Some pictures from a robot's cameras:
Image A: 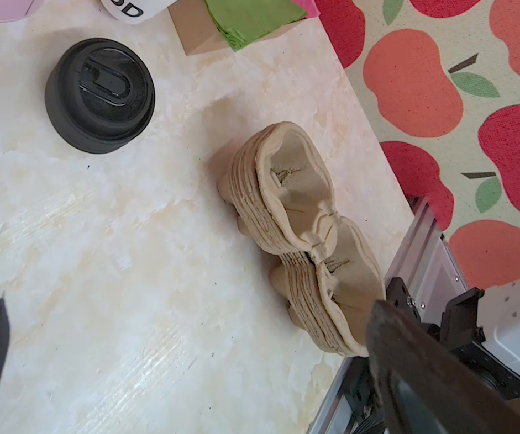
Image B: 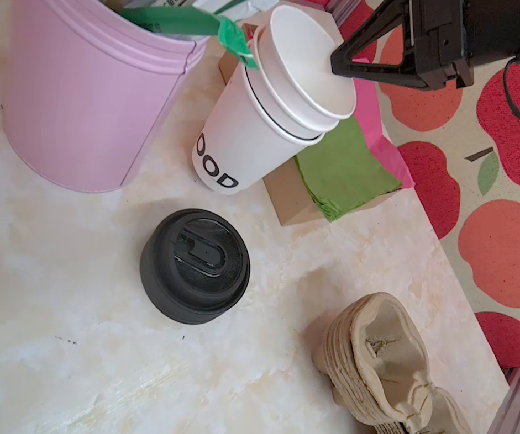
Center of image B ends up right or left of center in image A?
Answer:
left
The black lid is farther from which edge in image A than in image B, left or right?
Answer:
right
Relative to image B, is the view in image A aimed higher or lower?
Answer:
lower
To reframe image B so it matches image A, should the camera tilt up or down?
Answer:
down
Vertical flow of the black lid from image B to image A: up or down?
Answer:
up
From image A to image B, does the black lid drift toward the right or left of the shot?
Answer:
right
